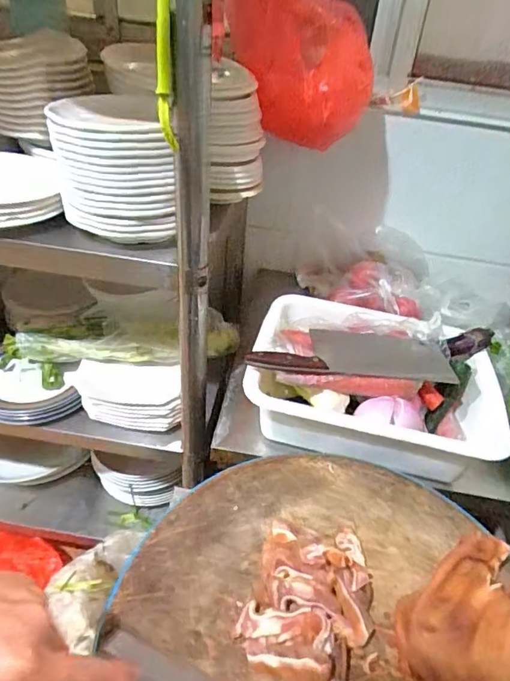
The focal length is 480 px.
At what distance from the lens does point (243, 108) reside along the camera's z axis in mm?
724

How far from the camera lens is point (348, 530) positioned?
1.631 feet

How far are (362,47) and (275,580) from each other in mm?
759

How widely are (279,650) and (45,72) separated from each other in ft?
2.92

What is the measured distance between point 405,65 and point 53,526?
1401 millimetres

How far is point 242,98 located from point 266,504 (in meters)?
0.58

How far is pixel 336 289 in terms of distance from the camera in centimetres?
101.8

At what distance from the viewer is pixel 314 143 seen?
84.7cm

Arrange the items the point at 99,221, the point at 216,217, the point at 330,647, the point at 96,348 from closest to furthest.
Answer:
1. the point at 330,647
2. the point at 99,221
3. the point at 96,348
4. the point at 216,217

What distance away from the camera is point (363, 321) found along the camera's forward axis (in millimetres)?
820

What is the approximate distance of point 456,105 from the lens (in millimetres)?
896

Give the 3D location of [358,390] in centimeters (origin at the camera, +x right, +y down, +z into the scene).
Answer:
(15.8, 7.6, 72.4)

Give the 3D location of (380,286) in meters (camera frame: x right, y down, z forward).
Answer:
(0.256, -0.110, 0.966)

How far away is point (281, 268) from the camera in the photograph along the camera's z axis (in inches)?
46.37

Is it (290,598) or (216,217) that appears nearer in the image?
(290,598)

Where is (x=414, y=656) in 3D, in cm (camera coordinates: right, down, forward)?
(12.6, 24.9, 37.4)

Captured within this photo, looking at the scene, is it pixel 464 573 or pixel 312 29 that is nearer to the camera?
pixel 464 573

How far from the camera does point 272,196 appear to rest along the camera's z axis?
1.07 m

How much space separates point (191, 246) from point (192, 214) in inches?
2.22

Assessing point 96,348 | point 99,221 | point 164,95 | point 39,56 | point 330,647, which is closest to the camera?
point 330,647

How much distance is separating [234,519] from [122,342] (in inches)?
21.13

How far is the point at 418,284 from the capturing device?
39.39 inches

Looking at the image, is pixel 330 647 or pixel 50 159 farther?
pixel 50 159
